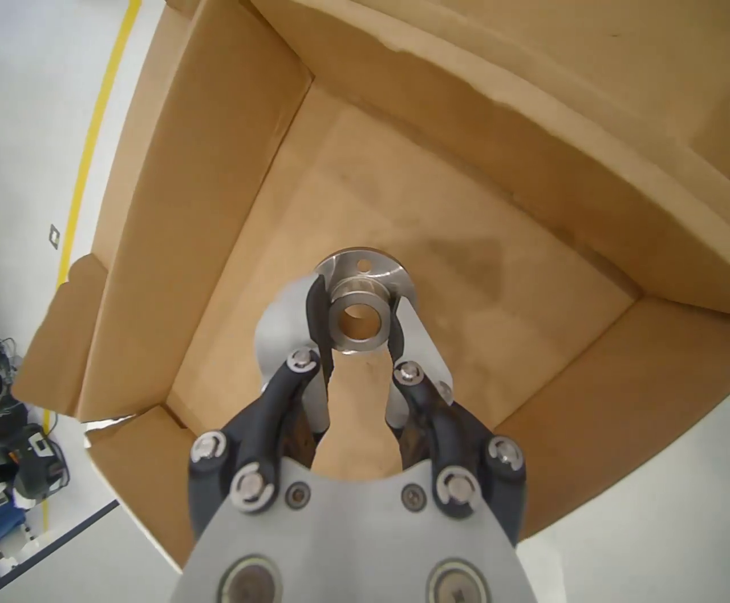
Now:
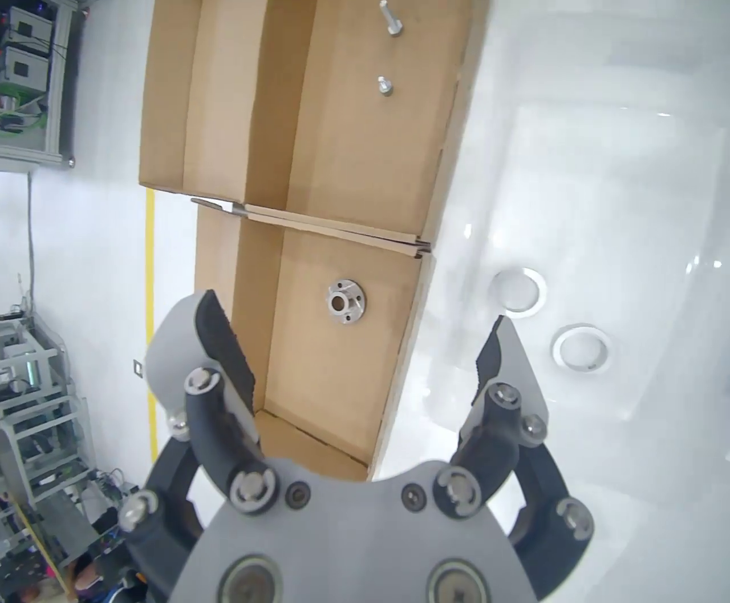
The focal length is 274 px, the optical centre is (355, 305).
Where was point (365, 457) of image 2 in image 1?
hidden
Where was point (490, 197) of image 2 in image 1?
out of view
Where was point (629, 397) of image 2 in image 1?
out of view
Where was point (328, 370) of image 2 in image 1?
hidden
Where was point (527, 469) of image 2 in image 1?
on the gripper
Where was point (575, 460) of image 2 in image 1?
out of view
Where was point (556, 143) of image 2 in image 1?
out of view
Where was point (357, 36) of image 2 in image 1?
out of view
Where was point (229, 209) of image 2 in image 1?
out of view
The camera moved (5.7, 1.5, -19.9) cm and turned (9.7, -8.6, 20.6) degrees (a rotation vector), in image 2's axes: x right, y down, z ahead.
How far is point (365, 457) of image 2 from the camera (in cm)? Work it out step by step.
Match in image 1: hidden, so can't triangulate
Depth ≈ 37.2 cm
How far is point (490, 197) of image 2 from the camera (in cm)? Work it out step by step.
Match in image 1: out of view, so can't triangulate
Depth ≈ 26.5 cm
